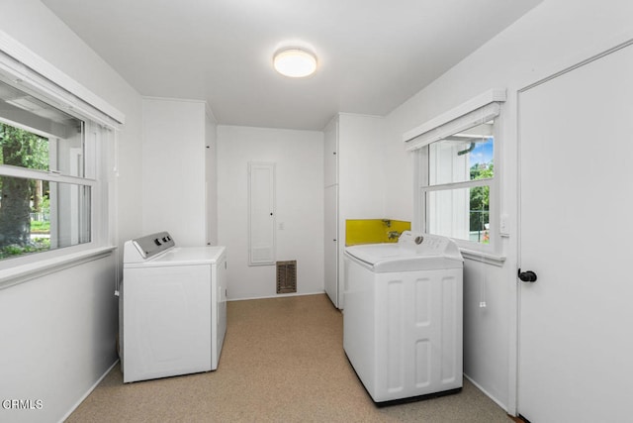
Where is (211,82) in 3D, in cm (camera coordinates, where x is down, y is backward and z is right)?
(-119, -238, -98)

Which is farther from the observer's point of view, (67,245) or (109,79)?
(109,79)

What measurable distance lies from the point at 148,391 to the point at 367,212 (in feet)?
8.69

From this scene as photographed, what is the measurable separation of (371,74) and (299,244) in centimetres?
244

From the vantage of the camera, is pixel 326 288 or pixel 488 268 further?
pixel 326 288

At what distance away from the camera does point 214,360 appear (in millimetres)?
2049

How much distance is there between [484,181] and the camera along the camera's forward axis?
6.16 ft

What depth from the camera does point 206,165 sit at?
2865 mm

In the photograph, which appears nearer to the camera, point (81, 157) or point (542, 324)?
point (542, 324)

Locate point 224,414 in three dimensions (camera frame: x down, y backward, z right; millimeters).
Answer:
(1285, -1627, -586)

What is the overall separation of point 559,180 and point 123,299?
9.51ft

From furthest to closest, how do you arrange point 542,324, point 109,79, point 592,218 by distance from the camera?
point 109,79 > point 542,324 > point 592,218

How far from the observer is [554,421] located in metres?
1.39

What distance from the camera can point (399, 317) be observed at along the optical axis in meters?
1.68

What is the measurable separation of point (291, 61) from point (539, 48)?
1521mm

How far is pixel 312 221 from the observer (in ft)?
12.7

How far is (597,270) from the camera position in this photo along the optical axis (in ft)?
3.96

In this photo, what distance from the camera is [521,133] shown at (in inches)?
61.6

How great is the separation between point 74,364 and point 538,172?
122 inches

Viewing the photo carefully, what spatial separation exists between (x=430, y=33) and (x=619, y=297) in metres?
1.75

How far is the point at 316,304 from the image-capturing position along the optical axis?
11.4 feet

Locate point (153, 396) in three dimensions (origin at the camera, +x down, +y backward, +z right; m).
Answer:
(1.28, -1.78, -1.13)

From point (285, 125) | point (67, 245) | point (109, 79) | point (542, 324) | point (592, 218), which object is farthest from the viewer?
point (285, 125)
